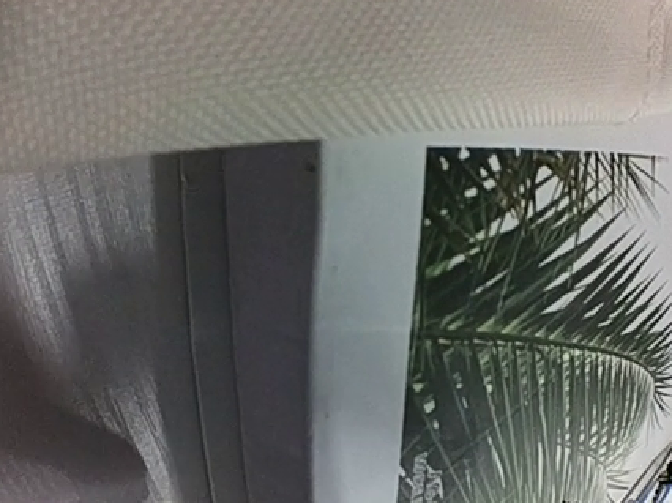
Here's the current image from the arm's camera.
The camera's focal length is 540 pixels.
The spot at pixel (8, 399) vs the spot at pixel (335, 112): how much deeper into the scene is the first?

My estimate is 2.3 centimeters.

Estimate the distance between the camera and the spot at pixel (209, 199).

8.7 centimeters from the camera.

From where this photo was taken, how far away is the spot at pixel (579, 70)?

The spot at pixel (579, 70) sits about 7.2 centimeters away.

Give me the depth of the spot at pixel (100, 199).

It's about 8.3 centimeters away.

How far apart, point to point, are the spot at pixel (647, 497) and the spot at pixel (8, 399)?

Around 43.3 centimeters, point to point.

Compute the norm of the vector from the spot at pixel (579, 70) to the spot at pixel (100, 199).

Straight line: 7.9 centimeters.

